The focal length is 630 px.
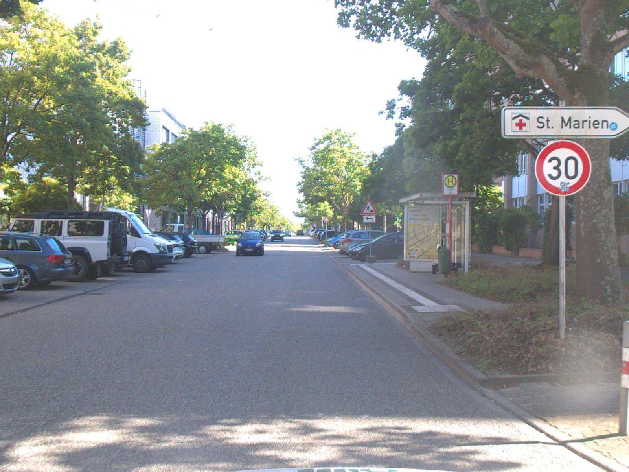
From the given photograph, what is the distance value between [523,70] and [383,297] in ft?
20.7

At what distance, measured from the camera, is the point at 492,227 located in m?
40.9

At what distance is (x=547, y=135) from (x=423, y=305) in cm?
601

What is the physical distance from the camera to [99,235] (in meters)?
19.3

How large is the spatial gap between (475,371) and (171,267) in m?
21.9

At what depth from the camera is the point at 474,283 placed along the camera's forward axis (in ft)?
48.8

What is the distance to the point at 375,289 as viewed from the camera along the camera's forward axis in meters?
16.8

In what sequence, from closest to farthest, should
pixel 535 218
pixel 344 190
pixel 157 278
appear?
1. pixel 157 278
2. pixel 535 218
3. pixel 344 190

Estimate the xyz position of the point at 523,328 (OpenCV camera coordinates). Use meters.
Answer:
(2.44, 1.03, 7.43)

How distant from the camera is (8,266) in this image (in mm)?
14242

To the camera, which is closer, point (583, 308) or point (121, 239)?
point (583, 308)

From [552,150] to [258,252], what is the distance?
114ft

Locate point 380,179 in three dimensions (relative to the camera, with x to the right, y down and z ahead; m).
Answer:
(4.50, -3.66, 43.45)

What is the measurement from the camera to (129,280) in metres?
20.1

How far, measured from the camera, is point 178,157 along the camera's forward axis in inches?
1883

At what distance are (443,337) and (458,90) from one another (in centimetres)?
1091

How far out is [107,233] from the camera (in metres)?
19.3

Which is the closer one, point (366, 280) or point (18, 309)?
point (18, 309)

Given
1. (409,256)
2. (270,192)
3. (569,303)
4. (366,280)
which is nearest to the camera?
(569,303)

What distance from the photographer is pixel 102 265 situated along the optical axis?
19464 mm

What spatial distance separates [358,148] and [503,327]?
6507 cm

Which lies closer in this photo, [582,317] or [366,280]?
[582,317]

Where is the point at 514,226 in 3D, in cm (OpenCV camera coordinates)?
(1134, -51, 3593)
